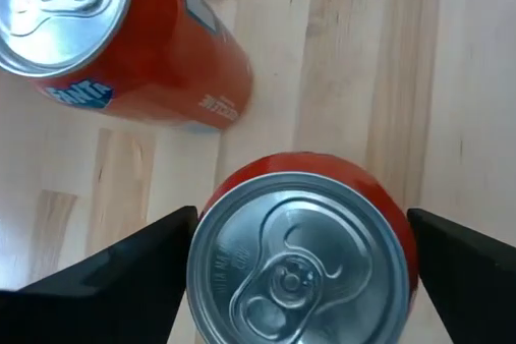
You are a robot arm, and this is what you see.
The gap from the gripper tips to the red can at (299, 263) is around 2.8 centimetres.
